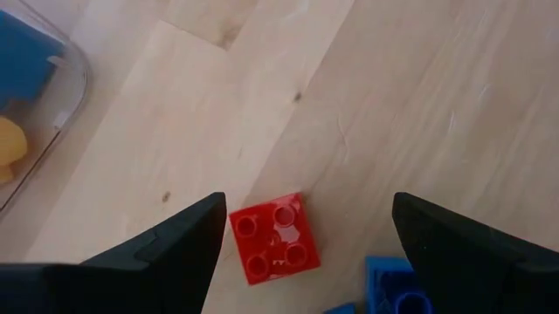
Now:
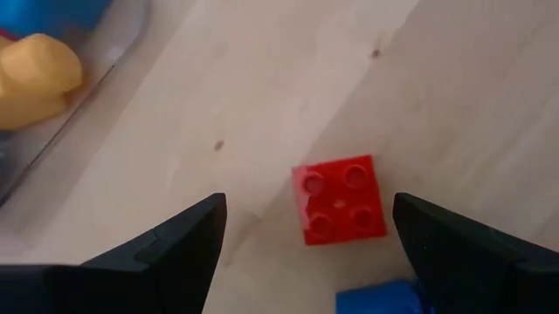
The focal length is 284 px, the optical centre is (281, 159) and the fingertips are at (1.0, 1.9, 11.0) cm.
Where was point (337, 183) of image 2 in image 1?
[271, 223]
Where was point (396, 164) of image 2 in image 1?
[326, 197]
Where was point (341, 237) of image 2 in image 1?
[277, 274]
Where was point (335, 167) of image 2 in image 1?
[267, 208]
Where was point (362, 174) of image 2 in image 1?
[293, 211]
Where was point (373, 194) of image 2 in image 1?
[304, 229]
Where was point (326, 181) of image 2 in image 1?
[261, 222]
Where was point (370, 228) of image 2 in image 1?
[303, 261]
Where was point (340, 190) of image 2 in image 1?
[274, 229]
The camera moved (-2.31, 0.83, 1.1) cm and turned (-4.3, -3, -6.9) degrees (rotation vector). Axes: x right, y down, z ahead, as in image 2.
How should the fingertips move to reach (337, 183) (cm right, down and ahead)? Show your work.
Match in image 1: (271, 223)
Lens distortion: small
With the camera's turn undone = (271, 223) rotated by (4.3, 3, 6.9) degrees = (280, 200)
Parallax in x = 280 − 337 = -57 px
Pixels from centre = 280 − 281 = -1 px
Depth = (focal length × move right − pixels from centre × move ahead) ÷ parallax = (284 × (-2.31) − (-1) × 1.1) ÷ (-57) = (-656.04 − (-1.1)) ÷ (-57) = -654.94 ÷ (-57) = 11.5 cm
Right of the camera = (x − centre x) × depth ÷ focal length = (337 − 281) × 11.5 ÷ 284 = 2.3 cm
Down from the camera = (y − centre y) × depth ÷ focal length = (183 − 159) × 11.5 ÷ 284 = 1.0 cm
From the fingertips = (right, down, depth) − fingertips = (2.3, 1.0, 11.5) − (1.0, 1.9, 11.0) = (1.3, -0.9, 0.5) cm
Would closing now pinch that exact spot? maybe
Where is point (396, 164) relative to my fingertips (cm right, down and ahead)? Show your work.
Match in image 1: (326, 197)
Lens distortion: small
With the camera's turn undone = (326, 197) rotated by (4.3, 3, 6.9) degrees = (337, 182)
Parallax in x = 337 − 396 = -59 px
Pixels from centre = 337 − 281 = 56 px
Depth = (focal length × move right − pixels from centre × move ahead) ÷ parallax = (284 × (-2.31) − 56 × 1.1) ÷ (-59) = (-656.04 − 61.6) ÷ (-59) = -717.64 ÷ (-59) = 12.2 cm
Right of the camera = (x − centre x) × depth ÷ focal length = (396 − 281) × 12.2 ÷ 284 = 4.9 cm
Down from the camera = (y − centre y) × depth ÷ focal length = (164 − 159) × 12.2 ÷ 284 = 0.2 cm
From the fingertips = (right, down, depth) − fingertips = (4.9, 0.2, 12.2) − (1.0, 1.9, 11.0) = (3.9, -1.7, 1.2) cm
Would closing now pinch that exact spot? no
